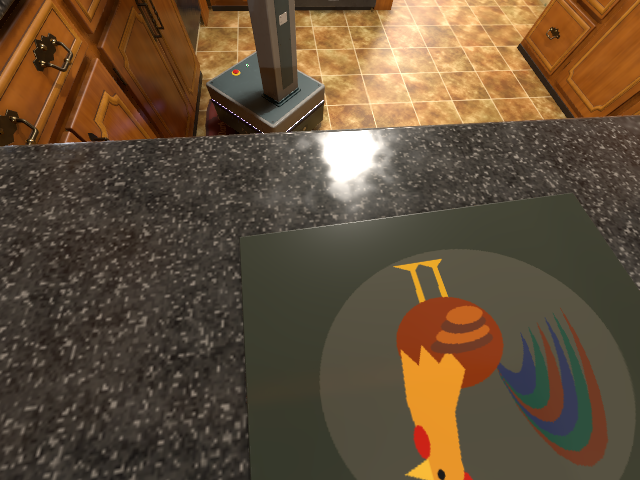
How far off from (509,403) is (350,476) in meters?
0.151

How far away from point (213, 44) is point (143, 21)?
1075mm

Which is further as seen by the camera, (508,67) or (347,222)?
(508,67)

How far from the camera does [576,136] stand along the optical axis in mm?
352

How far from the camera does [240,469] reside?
7.39 inches

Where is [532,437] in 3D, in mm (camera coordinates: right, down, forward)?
(180, 167, 201)

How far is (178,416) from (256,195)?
223mm

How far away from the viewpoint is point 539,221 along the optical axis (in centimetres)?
28.5

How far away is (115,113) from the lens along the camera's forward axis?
2.567 feet

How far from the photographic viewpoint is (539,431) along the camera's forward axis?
203 millimetres

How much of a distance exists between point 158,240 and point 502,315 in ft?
1.206

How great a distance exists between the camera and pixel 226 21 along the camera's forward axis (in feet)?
6.518

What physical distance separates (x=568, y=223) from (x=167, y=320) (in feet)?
1.506

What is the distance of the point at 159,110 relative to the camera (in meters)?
1.055

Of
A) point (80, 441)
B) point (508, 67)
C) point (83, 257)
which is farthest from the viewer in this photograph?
point (508, 67)

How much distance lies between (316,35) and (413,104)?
1042 millimetres

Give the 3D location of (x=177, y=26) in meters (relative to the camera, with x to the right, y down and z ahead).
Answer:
(-0.791, -1.185, 1.320)

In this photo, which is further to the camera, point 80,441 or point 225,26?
point 225,26

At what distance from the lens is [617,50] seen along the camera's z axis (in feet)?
4.653

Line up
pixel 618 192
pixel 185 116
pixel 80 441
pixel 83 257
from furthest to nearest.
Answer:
pixel 185 116, pixel 618 192, pixel 83 257, pixel 80 441

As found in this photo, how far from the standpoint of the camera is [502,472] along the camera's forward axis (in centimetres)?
19.1

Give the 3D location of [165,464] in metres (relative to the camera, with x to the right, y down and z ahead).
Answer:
(-0.121, 0.176, 0.187)
